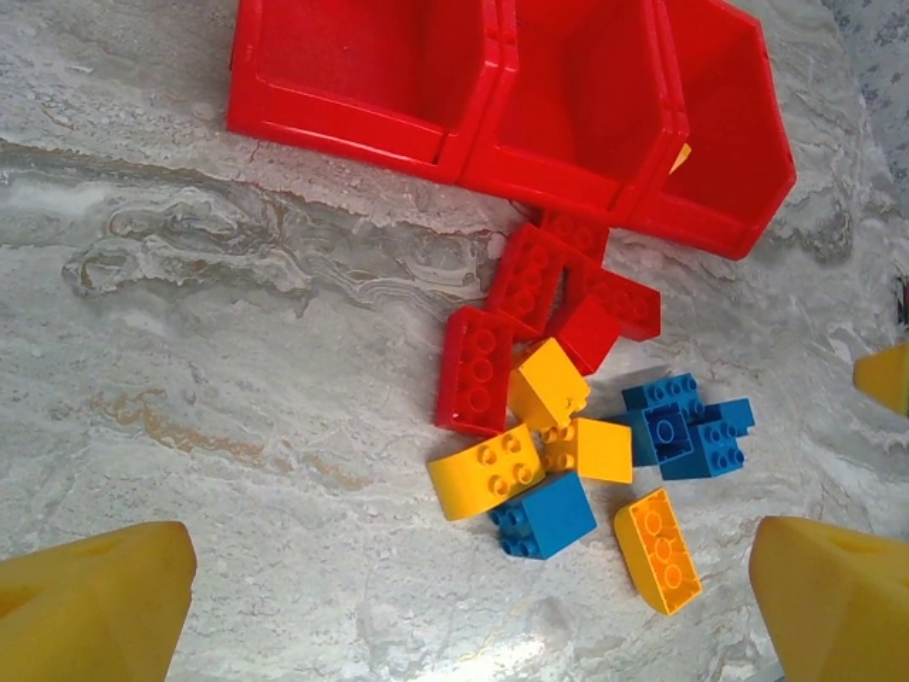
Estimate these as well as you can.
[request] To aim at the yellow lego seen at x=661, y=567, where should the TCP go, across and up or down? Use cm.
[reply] 11.2 cm to the right; 18.3 cm down
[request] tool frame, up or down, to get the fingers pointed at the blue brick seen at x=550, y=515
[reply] down
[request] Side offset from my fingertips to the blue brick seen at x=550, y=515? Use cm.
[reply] 4.2 cm to the right
